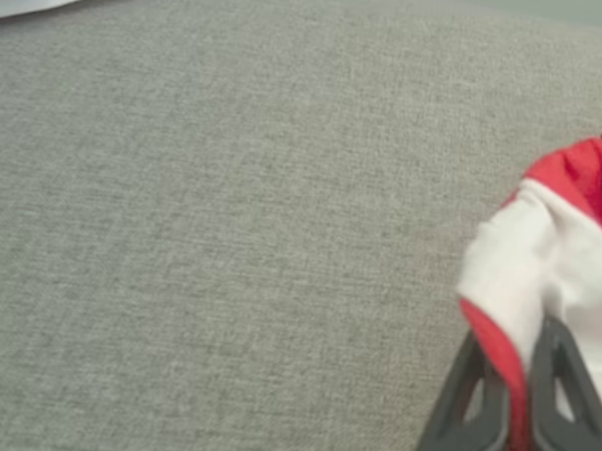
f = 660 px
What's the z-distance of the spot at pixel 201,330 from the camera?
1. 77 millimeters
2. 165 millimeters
2.

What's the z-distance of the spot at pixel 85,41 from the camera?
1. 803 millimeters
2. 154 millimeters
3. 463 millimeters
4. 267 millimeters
4.

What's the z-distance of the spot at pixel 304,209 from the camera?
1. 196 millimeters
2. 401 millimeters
1.

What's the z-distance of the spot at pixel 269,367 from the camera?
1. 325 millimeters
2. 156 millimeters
2.

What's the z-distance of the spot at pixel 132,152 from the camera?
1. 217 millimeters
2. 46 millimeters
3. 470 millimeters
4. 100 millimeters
1.

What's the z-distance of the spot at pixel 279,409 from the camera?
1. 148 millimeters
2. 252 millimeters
1.

